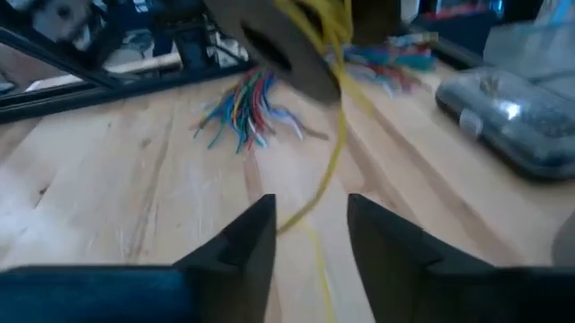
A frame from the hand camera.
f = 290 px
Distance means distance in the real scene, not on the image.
* **d(pixel (x=80, y=68), pixel (x=63, y=100)):** 6.3 cm
* **pixel (x=63, y=100) camera depth:** 45.3 cm
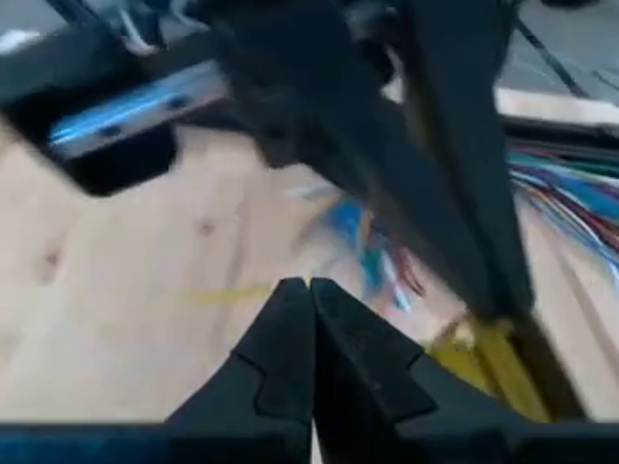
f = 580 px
* **d(pixel (x=366, y=369), pixel (x=108, y=328)):** 31.1 cm
* **pixel (x=108, y=328) camera depth:** 35.1 cm
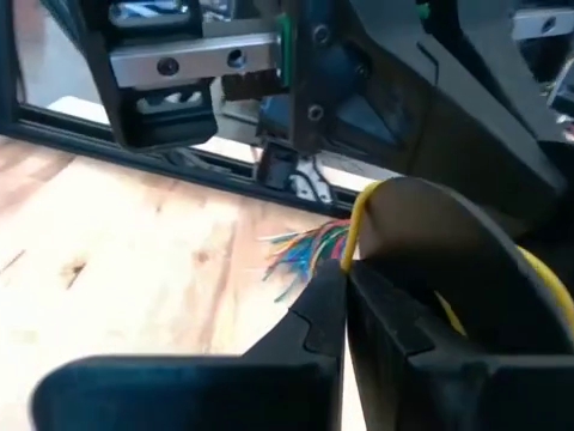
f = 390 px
* **d(pixel (x=368, y=337), pixel (x=124, y=147)):** 9.1 cm
* **pixel (x=368, y=337) camera depth:** 7.7 cm
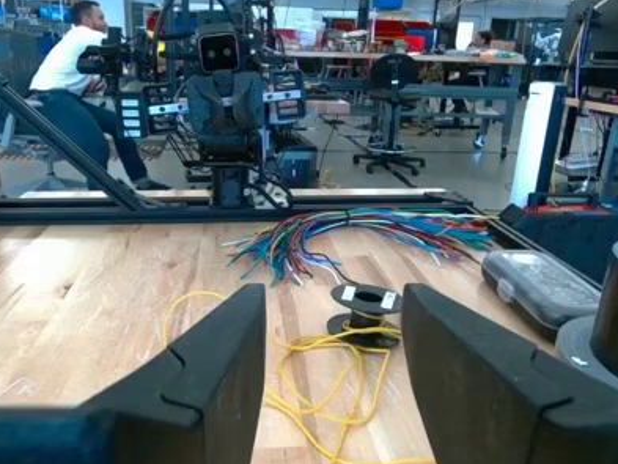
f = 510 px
* **d(pixel (x=584, y=279), pixel (x=420, y=65)):** 350.8 cm
* **pixel (x=555, y=92) camera depth:** 219.3 cm
